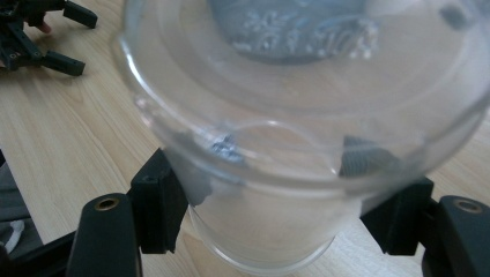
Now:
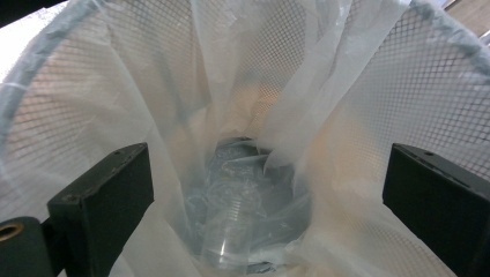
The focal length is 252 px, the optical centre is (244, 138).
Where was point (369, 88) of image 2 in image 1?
out of view
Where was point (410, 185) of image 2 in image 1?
on the gripper
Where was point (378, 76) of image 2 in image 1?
out of view
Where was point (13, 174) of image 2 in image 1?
moved
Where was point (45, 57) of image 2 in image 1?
out of view
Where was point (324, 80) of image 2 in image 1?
out of view
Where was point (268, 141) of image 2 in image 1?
out of view
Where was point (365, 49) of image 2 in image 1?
out of view
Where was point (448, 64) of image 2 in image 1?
out of view
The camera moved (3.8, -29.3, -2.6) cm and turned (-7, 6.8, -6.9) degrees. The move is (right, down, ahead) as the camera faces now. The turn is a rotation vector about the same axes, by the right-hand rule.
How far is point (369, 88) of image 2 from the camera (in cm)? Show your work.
In image 1: out of view, so can't triangulate
Depth ≈ 17.9 cm
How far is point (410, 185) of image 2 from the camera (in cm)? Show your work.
In image 1: it moves with the camera, so can't triangulate
Depth ≈ 8.2 cm
